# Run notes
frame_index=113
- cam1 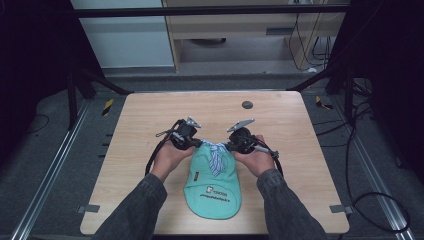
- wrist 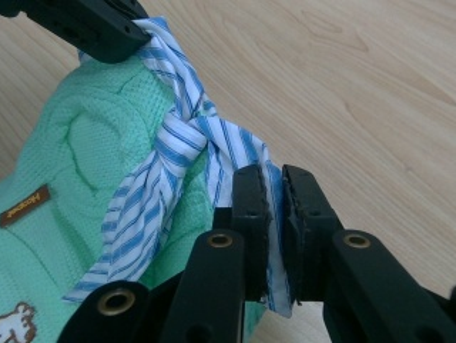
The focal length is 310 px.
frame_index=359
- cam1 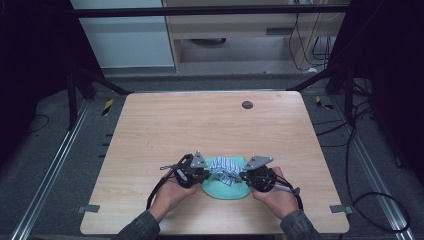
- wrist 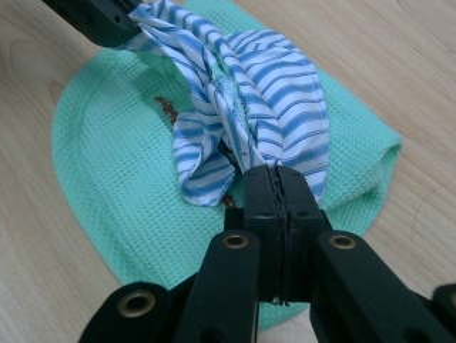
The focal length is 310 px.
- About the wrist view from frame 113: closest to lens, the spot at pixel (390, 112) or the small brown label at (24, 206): The small brown label at (24, 206).
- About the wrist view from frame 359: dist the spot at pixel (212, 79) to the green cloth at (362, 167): 3.0 in.
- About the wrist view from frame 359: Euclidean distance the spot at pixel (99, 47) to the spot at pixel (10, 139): 2.9 in.
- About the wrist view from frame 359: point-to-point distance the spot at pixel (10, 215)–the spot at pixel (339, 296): 6.1 in.
